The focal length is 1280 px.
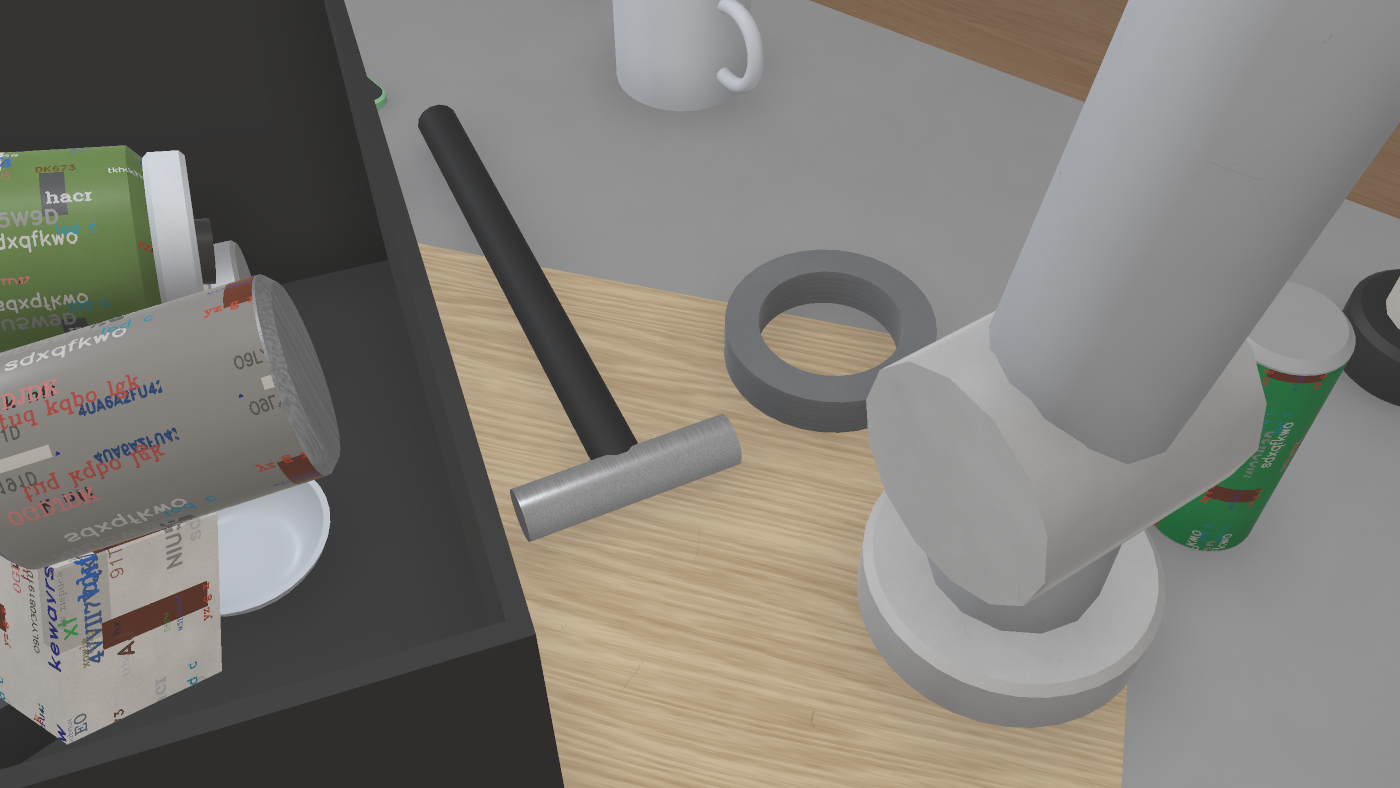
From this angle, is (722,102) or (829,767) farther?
(722,102)

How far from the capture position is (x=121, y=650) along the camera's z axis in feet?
1.57

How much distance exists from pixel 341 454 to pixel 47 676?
0.20 meters

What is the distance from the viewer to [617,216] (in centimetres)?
76.3

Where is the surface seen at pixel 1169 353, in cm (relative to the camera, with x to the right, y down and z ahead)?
(14.4, -1.2, 39.2)

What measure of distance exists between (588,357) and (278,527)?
0.566 feet

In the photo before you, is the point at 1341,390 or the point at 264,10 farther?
the point at 1341,390

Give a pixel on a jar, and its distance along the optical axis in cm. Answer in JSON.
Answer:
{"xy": [91, 238], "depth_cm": 44.9}

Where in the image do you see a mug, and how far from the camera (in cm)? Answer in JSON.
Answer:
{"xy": [686, 51], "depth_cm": 79.6}

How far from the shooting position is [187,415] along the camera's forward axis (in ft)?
1.35

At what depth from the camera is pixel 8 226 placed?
44.0cm

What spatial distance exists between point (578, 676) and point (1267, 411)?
312 millimetres

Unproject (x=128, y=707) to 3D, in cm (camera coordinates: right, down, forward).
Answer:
(-21.8, 12.0, 48.8)

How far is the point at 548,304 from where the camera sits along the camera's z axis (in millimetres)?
678

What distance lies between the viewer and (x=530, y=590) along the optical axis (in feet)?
1.94

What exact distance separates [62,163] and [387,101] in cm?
39.5

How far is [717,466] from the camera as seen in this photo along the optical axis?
0.62m

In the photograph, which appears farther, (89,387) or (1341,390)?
(1341,390)

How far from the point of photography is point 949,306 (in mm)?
714
